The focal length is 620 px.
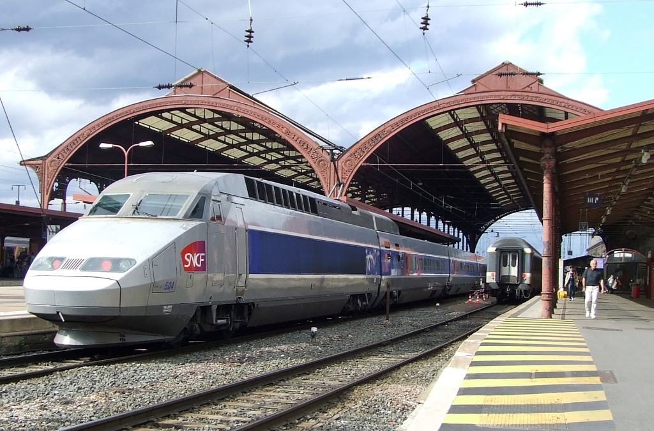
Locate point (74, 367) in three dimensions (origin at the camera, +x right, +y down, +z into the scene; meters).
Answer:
(-3.71, 2.23, 9.10)

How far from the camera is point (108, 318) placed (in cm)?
920

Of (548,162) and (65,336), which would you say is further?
(548,162)

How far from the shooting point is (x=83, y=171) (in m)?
39.2

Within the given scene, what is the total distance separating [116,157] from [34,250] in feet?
30.5

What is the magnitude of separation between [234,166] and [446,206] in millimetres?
23169

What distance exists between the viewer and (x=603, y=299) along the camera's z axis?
34125 mm

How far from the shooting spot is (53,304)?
9.13m

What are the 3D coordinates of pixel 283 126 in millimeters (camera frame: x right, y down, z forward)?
(-2238, -4542, 31688)

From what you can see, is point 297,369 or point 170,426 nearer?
point 170,426

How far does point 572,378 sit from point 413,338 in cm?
707

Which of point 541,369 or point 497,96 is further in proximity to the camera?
point 497,96

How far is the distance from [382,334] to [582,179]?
10135 millimetres

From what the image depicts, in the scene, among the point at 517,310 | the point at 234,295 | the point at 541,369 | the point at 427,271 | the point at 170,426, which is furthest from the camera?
the point at 427,271

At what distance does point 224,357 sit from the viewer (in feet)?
35.1

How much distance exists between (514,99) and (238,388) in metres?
24.6

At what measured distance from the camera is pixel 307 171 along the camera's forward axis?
4919cm

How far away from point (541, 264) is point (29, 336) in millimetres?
32349

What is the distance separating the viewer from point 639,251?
53.2 meters

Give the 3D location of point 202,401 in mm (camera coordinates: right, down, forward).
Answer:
(-1480, 2210, 7340)

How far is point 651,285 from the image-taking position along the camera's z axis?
3684 centimetres

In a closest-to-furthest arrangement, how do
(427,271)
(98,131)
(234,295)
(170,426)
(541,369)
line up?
1. (170,426)
2. (541,369)
3. (234,295)
4. (427,271)
5. (98,131)

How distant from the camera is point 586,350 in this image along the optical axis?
1041cm
